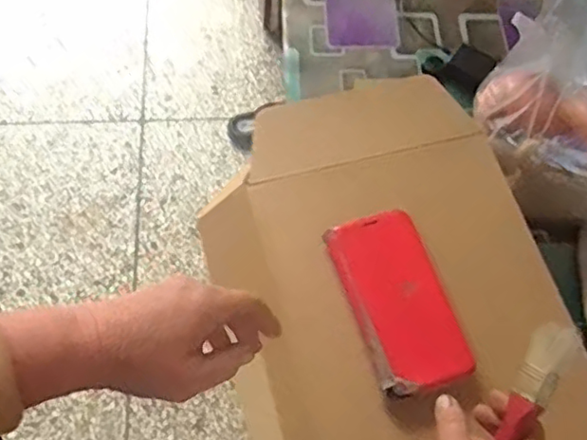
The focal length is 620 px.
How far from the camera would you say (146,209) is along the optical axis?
61.76 inches

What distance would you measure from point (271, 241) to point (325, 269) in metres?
0.060

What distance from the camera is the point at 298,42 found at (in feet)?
2.789

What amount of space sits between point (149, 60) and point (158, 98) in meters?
0.140

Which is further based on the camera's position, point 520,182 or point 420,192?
point 520,182

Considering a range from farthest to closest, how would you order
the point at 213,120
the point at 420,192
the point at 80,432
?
the point at 213,120 > the point at 80,432 > the point at 420,192

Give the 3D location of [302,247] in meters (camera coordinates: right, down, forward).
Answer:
(0.009, 0.026, 0.606)

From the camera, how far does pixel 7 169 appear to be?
1.578 meters

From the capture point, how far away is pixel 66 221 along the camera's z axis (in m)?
1.540

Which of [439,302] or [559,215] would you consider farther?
[559,215]

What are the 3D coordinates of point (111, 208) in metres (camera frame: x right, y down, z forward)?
(-0.461, -0.030, 1.564)

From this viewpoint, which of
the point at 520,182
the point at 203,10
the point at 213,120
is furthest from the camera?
the point at 203,10

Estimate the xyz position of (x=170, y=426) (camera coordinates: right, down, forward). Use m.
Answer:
(-0.268, 0.448, 1.347)

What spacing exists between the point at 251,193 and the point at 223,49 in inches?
50.64

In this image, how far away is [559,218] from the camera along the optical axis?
716 millimetres

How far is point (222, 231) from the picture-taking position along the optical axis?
0.627 m

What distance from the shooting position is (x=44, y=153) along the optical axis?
1605 mm

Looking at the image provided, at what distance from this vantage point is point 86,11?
77.56 inches

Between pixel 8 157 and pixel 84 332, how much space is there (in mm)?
1396

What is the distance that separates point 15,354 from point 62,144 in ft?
4.556

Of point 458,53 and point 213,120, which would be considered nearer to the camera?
point 458,53

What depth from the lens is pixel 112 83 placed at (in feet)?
5.555

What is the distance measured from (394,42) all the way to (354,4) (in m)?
0.086
